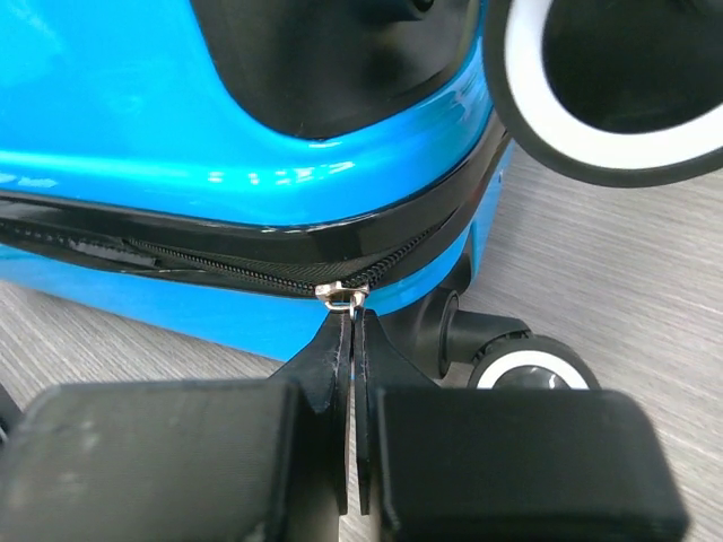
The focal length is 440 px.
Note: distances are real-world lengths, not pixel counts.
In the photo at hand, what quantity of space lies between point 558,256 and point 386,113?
0.219 metres

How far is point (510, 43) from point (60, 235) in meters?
0.166

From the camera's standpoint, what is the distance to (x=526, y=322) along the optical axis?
26.2 cm

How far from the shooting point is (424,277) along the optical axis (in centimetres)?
15.2

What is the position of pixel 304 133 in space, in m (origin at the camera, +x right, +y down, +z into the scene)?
(-0.014, -0.032, 0.105)

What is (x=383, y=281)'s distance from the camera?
13.8 cm

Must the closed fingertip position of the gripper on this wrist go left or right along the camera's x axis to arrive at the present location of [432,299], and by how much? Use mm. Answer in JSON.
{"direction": "right", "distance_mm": 33}

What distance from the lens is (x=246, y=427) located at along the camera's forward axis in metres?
0.037

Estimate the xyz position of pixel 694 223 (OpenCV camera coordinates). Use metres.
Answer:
(0.216, -0.031, 0.286)

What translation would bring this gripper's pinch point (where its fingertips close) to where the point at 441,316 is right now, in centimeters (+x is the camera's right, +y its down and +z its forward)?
(3.7, 0.2, 4.7)

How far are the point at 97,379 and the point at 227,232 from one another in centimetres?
22.7

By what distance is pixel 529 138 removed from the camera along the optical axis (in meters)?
0.091

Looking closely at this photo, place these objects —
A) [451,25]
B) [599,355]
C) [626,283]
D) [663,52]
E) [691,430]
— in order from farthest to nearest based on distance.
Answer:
[626,283] → [599,355] → [691,430] → [451,25] → [663,52]

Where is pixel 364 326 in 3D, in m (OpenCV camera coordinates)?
(0.000, 0.016, 0.125)

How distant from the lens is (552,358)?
18.4 cm

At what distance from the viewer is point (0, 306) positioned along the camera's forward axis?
34.8 cm

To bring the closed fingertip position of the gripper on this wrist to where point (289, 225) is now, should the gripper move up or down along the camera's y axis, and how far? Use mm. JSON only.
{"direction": "up", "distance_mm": 30}

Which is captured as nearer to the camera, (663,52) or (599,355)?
(663,52)

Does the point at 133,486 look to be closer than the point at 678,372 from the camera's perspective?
Yes

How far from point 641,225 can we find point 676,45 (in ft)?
0.836

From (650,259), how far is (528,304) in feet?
0.275

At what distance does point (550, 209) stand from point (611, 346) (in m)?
0.112

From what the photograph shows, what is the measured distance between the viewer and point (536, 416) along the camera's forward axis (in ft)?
0.111

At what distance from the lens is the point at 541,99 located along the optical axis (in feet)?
0.276

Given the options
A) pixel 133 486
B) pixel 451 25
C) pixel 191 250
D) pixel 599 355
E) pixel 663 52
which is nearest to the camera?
pixel 133 486

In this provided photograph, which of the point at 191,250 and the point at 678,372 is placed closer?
the point at 191,250

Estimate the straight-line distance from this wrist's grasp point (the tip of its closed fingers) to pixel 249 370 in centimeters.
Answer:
14.7
